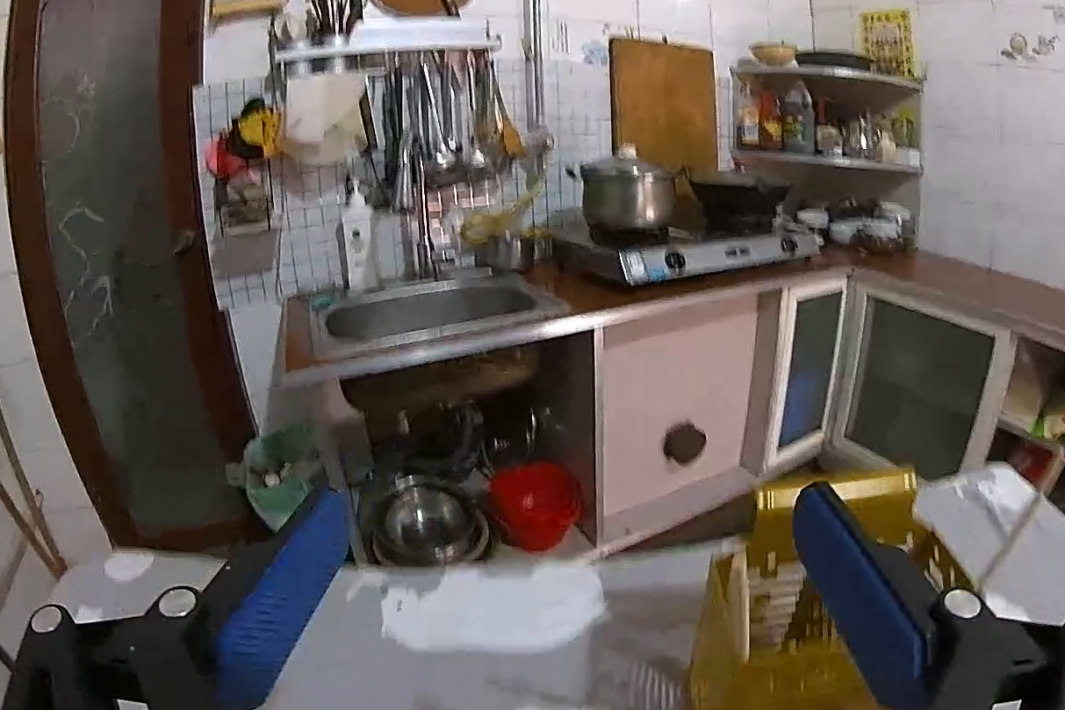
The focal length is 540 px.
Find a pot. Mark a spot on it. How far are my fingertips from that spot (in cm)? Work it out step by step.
Where the fingertips would meet: at (567, 479), depth ≈ 13.1 cm
Pot: at (629, 193), depth ≈ 127.1 cm
Ahead = object depth − fingertip depth = 127.1 − 13.1 = 114.0 cm
Right of the fingertips ≈ 14.7 cm
Down from the fingertips ≈ -38.3 cm
Total distance = √(ahead² + right² + down²) = √(114.0² + 14.7² + (-38.3)²) = 121.2 cm
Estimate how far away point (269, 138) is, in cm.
105.1
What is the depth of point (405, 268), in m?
1.412
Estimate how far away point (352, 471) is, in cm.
151.6
